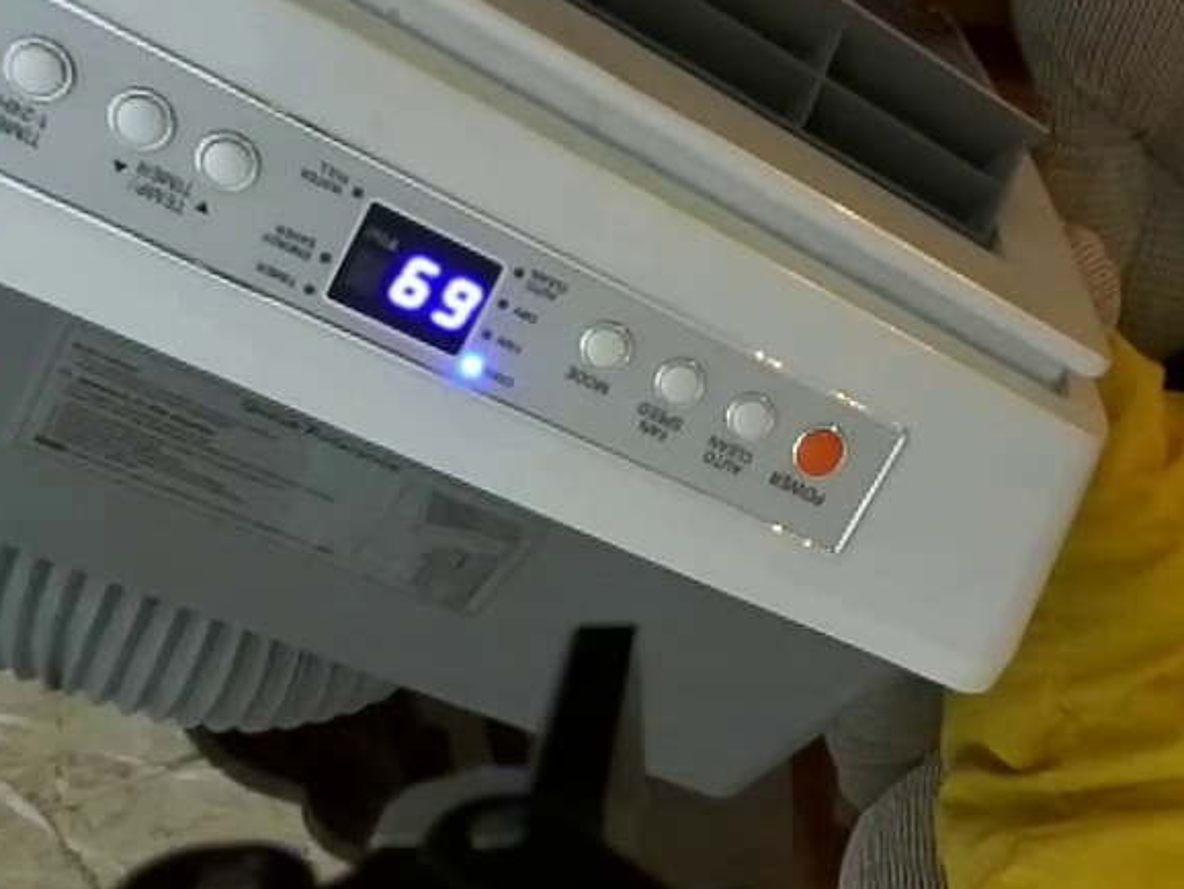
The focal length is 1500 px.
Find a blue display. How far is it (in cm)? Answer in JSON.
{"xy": [418, 283], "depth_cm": 42.3}
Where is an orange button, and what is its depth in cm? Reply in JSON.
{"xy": [818, 447], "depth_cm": 47.5}
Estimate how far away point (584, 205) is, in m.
0.425
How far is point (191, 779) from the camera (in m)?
0.848
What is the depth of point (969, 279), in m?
0.473
